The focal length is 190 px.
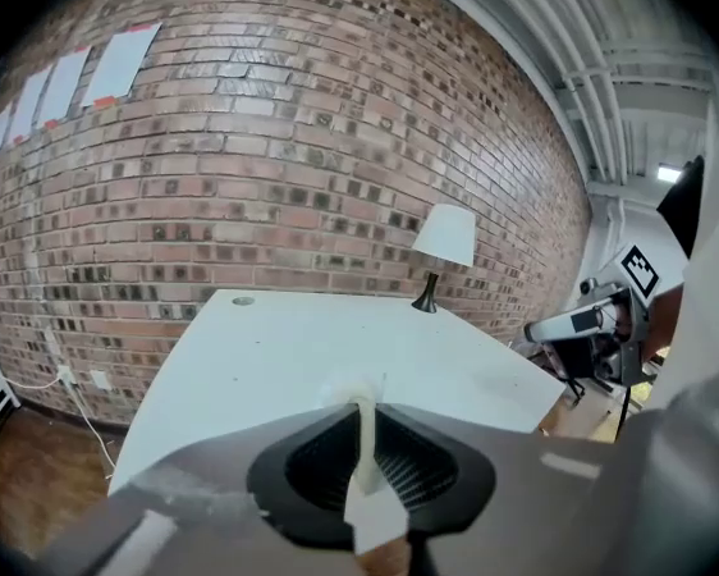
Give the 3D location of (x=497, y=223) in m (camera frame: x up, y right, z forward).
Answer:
(0.352, 0.713, 0.875)

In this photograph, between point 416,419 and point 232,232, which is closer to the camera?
point 416,419

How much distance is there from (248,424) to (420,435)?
20.1 cm

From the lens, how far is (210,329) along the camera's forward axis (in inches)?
12.36

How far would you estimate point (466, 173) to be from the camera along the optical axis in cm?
71.4

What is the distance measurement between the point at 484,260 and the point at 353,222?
738 mm

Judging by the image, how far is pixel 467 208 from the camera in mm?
769

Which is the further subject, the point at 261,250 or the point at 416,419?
the point at 261,250

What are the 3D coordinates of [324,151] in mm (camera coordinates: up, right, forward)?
(405, -102, 513)

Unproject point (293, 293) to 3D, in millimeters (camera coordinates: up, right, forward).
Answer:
(-16, -206, 587)

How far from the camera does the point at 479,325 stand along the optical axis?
1088 millimetres

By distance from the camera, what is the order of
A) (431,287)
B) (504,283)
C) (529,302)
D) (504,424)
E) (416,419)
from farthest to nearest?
(529,302)
(504,283)
(431,287)
(504,424)
(416,419)

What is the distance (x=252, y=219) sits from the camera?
0.499 metres

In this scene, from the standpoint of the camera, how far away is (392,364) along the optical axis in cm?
33.2

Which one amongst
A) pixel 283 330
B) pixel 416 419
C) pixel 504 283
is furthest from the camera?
pixel 504 283

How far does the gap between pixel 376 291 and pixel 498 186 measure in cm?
82.8

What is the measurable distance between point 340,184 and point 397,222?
232 millimetres

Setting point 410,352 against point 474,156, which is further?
point 474,156

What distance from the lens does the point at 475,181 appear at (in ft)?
2.434

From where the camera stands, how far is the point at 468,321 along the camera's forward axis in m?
1.026

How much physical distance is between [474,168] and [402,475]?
1022mm

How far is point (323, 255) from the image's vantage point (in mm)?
609

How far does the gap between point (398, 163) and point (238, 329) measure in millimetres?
680
